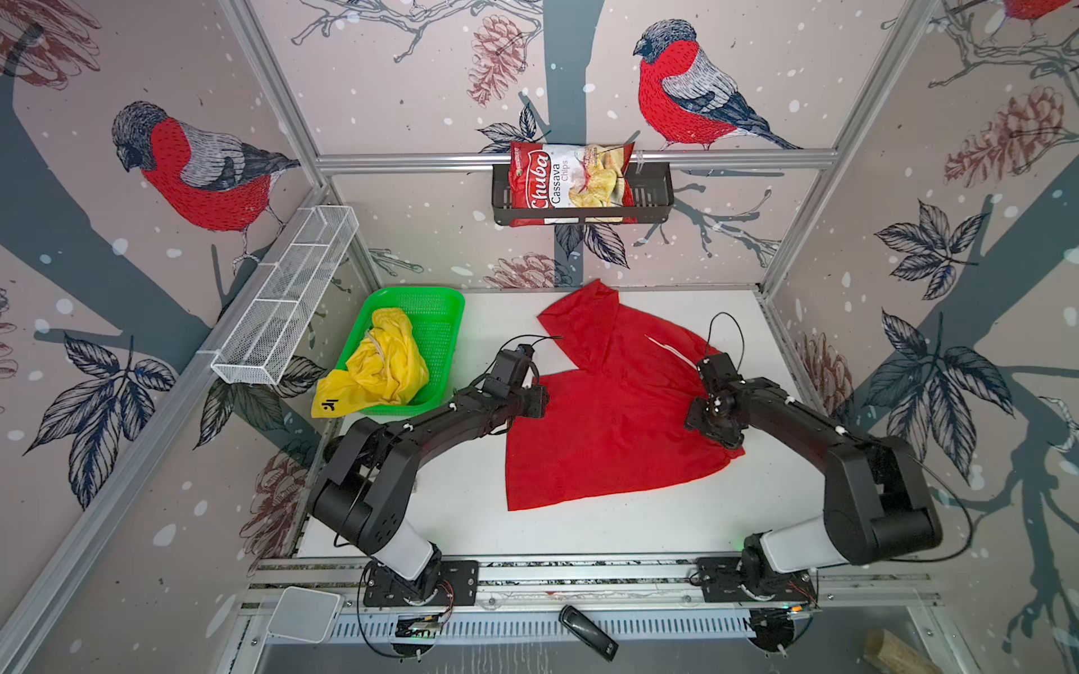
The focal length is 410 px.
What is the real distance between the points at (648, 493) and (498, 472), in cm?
32.0
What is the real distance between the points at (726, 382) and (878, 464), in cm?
26.6
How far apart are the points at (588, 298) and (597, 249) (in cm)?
14.6
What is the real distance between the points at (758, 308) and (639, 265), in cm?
37.2
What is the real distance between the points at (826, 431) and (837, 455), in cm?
6.0
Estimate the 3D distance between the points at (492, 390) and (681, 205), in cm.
71.1
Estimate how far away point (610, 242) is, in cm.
117.2
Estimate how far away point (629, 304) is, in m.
1.197
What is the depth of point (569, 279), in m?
1.259
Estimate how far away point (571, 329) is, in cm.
109.6
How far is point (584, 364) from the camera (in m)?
1.045
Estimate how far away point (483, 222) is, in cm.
110.2
